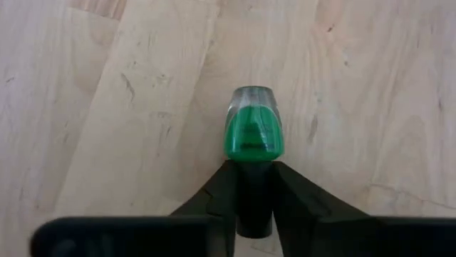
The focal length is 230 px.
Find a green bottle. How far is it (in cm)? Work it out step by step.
Pixel: (254, 138)
Opposite edges: (253, 86), (253, 160)
Apparent span = 160 - 86 = 74 px
Physical span ~ 3.1 cm
Depth = focal length * physical span / apparent span = 230 * 3.1 / 74 = 9.6 cm
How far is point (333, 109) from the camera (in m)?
0.101
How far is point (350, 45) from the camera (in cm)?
10.2
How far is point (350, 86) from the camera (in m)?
0.102
